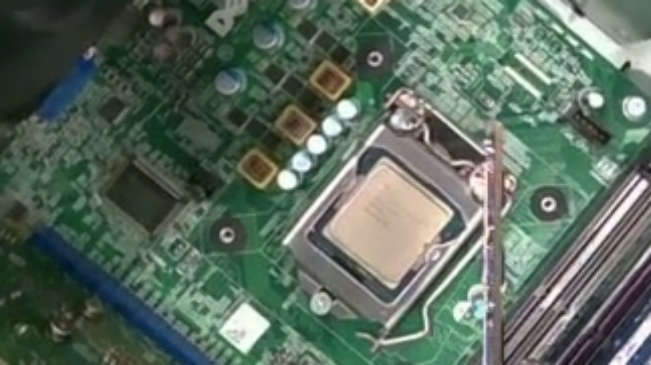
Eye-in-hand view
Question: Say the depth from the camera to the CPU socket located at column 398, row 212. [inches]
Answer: 10.2 in

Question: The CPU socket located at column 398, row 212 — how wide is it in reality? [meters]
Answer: 0.046 m

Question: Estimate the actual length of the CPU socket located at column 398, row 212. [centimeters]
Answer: 6.7 cm

